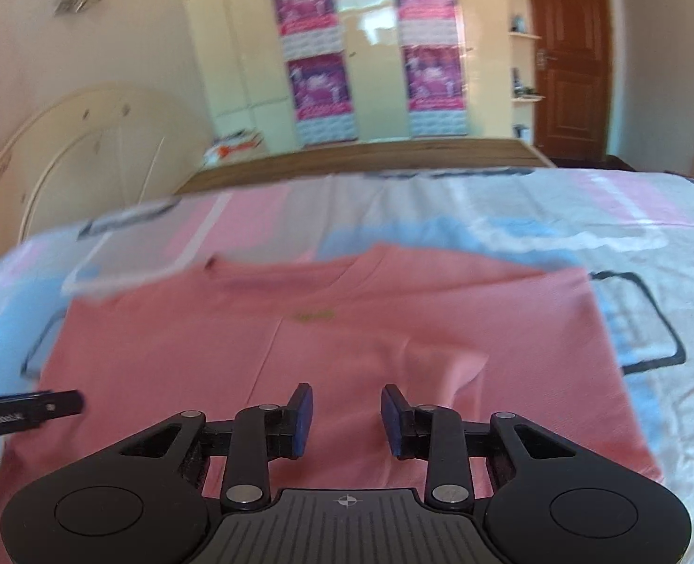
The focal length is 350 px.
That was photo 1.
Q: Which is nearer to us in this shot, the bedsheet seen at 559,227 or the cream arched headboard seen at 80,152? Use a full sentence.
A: Between the bedsheet seen at 559,227 and the cream arched headboard seen at 80,152, the lens is nearest to the bedsheet.
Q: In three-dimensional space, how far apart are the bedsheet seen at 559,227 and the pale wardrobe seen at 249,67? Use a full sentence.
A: The bedsheet seen at 559,227 and the pale wardrobe seen at 249,67 are 235 cm apart.
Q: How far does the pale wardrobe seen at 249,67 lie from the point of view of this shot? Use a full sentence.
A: The distance between the lens and the pale wardrobe seen at 249,67 is 199 cm.
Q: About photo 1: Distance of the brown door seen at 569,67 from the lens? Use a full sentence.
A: From where the picture was taken, the brown door seen at 569,67 is about 207 cm away.
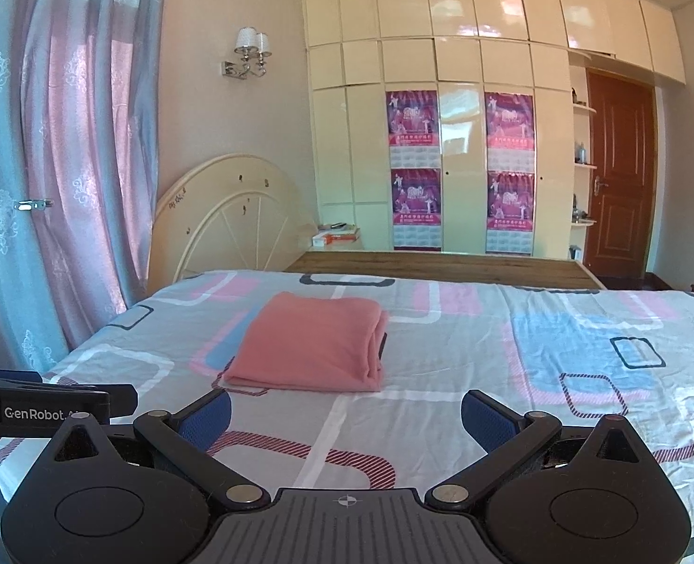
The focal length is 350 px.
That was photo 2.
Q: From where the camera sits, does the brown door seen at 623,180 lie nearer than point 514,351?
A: No.
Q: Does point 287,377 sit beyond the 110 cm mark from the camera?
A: No.
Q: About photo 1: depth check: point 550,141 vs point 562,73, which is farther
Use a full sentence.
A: Of the two, point 550,141 and point 562,73, the farther is point 550,141.
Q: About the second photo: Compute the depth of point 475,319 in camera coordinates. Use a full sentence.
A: Relative to the camera, point 475,319 sits at a depth of 68 cm.
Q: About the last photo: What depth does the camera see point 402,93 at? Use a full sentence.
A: The z-distance from the camera to point 402,93 is 238 cm.
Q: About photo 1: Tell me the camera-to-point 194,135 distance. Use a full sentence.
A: The distance from the camera to point 194,135 is 197 cm.
